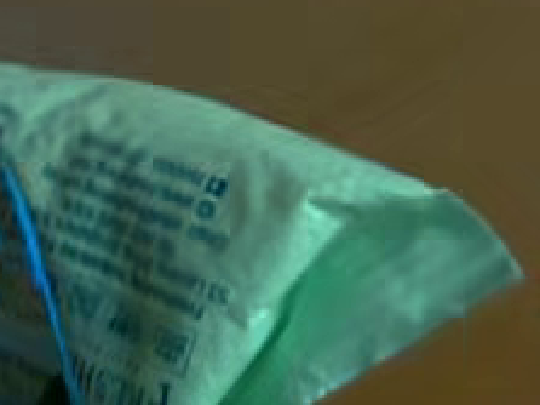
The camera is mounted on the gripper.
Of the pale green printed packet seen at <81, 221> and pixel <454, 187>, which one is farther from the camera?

pixel <454, 187>

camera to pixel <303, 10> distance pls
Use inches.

about 9.8 inches

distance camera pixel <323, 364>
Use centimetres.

about 8.8 centimetres

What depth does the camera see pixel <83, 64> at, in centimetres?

about 26.1 centimetres

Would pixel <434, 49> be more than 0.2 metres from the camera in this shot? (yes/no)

yes

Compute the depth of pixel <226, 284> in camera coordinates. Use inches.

about 3.1 inches

